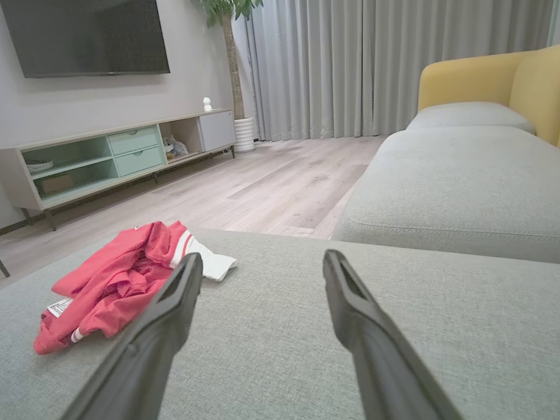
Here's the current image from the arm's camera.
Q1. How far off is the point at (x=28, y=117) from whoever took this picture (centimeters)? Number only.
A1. 180.7

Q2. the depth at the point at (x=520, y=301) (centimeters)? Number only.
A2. 27.3

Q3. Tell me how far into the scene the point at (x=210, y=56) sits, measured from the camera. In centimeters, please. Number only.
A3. 324.5

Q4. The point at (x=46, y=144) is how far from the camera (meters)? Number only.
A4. 1.625

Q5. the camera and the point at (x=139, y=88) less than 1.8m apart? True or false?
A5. false

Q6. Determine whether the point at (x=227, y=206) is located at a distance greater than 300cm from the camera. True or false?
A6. false

